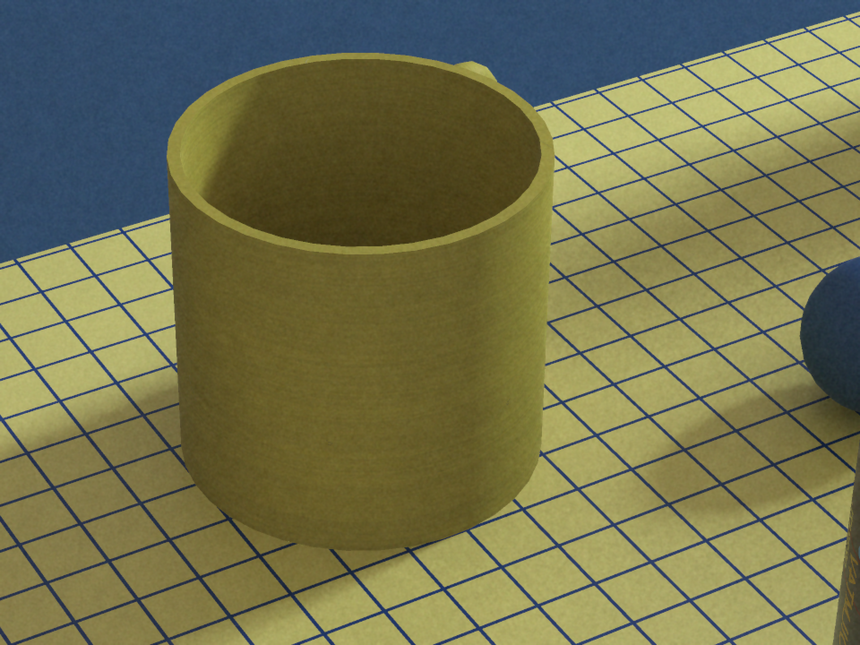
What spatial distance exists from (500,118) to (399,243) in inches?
2.10

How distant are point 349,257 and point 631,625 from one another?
10.6 cm

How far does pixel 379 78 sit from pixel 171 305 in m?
0.095

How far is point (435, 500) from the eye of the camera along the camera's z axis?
61.7 cm

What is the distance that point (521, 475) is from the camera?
0.637 meters

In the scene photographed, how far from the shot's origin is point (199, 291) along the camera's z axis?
60.1 cm

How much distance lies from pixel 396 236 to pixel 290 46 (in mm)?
507

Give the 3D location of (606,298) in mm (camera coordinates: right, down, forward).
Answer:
(46, -6, 707)

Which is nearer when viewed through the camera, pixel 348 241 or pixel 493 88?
pixel 493 88

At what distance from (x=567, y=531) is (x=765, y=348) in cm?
9.2

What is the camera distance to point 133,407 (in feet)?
2.182

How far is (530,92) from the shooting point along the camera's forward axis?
1253mm

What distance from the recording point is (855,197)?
749mm

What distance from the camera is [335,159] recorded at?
659 millimetres

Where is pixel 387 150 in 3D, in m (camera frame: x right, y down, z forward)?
(-0.010, -0.042, 0.657)

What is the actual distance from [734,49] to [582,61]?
0.444 metres

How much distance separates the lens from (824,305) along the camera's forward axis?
2.132ft

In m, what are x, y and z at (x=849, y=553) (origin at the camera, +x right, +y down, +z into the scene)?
(0.082, 0.045, 0.525)

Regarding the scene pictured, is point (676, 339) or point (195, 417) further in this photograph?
point (676, 339)

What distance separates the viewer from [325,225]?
669 millimetres
